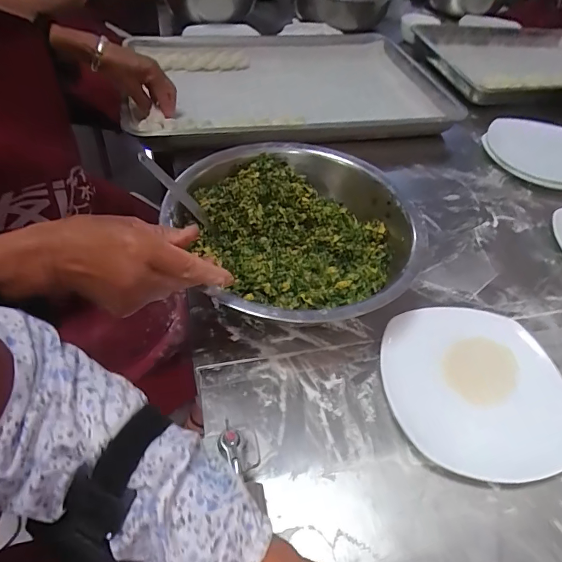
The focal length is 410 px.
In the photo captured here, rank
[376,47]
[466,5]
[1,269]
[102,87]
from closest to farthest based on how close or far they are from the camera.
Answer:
[1,269] → [102,87] → [376,47] → [466,5]

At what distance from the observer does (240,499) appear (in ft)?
0.760

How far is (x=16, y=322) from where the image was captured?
9.54 inches

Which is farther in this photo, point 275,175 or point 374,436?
point 275,175

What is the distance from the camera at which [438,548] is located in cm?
32.7

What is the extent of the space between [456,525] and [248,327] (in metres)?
0.260

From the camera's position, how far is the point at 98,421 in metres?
0.232

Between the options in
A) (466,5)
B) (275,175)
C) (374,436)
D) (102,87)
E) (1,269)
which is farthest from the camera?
(466,5)

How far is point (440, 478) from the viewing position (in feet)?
1.186

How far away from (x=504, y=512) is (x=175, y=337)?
41.0 cm

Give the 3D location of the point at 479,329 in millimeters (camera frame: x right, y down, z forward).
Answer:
(208, 51, 435)

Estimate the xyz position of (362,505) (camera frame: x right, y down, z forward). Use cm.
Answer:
(6.7, 18.6, 34.3)

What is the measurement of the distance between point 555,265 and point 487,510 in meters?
0.343

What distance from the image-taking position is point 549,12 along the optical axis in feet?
3.673

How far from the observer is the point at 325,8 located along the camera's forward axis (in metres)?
0.949

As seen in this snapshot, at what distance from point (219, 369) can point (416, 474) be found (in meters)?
0.205

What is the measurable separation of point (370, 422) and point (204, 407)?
15.8cm

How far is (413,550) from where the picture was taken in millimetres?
325

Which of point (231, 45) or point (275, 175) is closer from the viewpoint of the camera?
point (275, 175)

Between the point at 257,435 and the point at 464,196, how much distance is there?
479 millimetres

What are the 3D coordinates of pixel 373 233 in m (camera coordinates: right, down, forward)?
(0.112, -0.058, 0.500)

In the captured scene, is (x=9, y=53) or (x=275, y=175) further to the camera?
(x=275, y=175)

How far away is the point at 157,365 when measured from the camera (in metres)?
0.562
